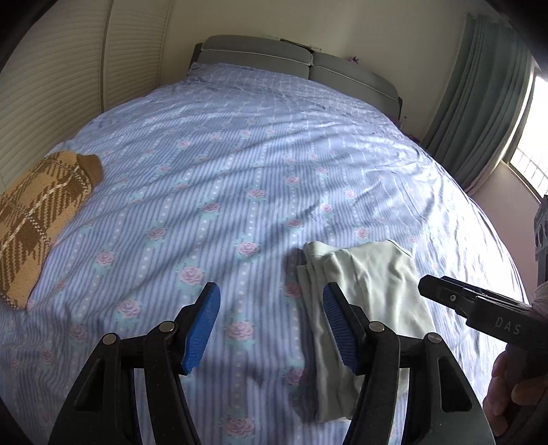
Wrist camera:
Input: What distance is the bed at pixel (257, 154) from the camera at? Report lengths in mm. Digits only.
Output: 351
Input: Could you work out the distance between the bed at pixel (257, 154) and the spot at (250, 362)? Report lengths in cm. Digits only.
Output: 31.6
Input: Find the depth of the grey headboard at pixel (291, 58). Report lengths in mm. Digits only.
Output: 1249
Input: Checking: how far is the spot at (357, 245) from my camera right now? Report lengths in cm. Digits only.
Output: 26.4
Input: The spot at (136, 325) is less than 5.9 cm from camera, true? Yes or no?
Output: No.
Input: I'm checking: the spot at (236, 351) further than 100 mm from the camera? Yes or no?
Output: Yes.
